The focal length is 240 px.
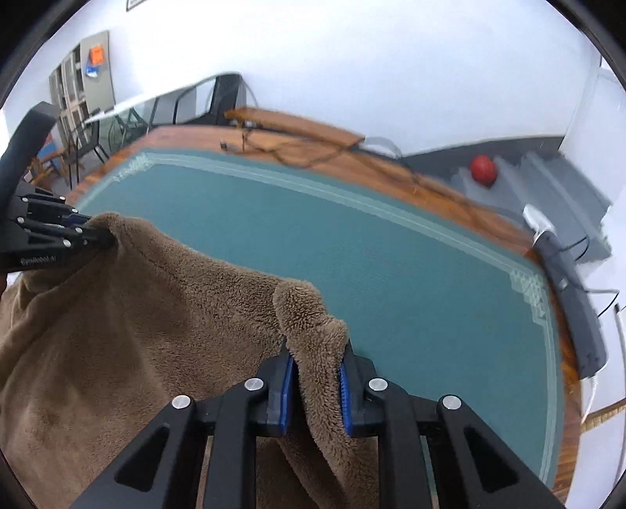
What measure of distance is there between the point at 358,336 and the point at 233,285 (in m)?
0.11

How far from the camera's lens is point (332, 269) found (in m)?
0.23

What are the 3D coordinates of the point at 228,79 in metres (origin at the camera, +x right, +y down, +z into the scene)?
(-0.672, -1.478, 1.301)

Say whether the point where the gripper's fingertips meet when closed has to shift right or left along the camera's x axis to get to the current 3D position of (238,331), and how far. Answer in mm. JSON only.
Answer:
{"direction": "left", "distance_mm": 51}

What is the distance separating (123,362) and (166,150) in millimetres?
434

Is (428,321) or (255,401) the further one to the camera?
(428,321)

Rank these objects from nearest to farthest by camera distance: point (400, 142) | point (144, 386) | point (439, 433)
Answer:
point (439, 433), point (144, 386), point (400, 142)

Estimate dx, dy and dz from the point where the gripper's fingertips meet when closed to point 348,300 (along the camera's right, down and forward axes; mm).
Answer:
(27, -13, 80)

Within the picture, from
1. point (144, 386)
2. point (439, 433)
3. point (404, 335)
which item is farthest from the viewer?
point (404, 335)

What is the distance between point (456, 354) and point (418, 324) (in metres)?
0.05

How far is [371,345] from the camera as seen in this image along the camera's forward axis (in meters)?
0.18

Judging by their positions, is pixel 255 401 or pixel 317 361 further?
pixel 317 361

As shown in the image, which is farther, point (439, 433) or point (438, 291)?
point (438, 291)

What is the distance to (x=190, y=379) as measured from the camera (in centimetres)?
12.4

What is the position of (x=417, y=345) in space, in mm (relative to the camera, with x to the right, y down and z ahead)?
(86, 62, 188)

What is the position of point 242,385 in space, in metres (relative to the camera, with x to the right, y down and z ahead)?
(-0.026, 0.040, 0.075)

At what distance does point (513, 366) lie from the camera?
17.6 cm

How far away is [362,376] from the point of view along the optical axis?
8.5cm

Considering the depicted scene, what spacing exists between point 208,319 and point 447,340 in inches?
7.84

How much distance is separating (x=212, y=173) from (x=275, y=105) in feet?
5.32

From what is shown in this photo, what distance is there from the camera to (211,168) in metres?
0.33

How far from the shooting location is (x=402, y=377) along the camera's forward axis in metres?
0.17

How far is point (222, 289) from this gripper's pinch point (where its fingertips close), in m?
0.07

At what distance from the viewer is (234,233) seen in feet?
0.80

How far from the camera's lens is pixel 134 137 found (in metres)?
1.67

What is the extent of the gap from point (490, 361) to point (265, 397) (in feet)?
0.72

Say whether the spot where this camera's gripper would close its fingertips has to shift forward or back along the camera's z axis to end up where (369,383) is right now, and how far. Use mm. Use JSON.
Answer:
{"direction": "back", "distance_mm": 51}
